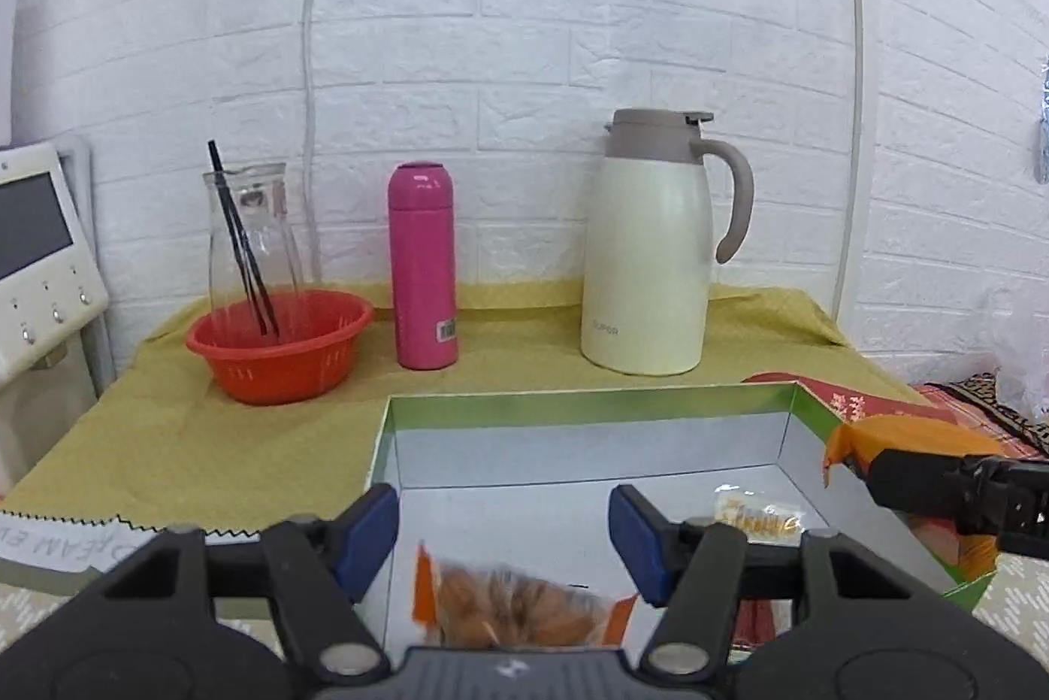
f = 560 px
Operator: The cream thermos jug is the target. Which way does the pink bottle have to move in the image to reach it, right or left?
a) right
b) left
Robot: a)
Operator: From this view, does the pink bottle appear wider than 4cm?
a) No
b) Yes
Robot: b)
